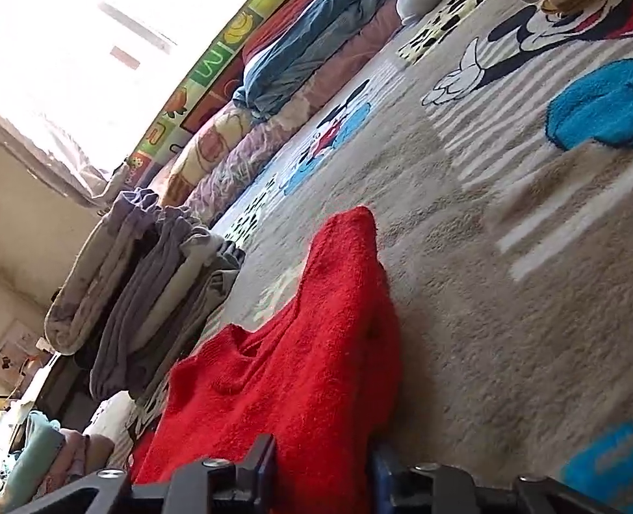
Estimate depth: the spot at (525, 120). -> 25.0 centimeters.
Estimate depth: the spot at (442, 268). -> 22.5 centimeters.
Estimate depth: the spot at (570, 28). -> 28.6 centimeters.
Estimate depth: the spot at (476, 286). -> 19.2 centimeters.
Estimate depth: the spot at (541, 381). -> 13.1 centimeters.
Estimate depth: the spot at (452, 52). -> 47.9 centimeters.
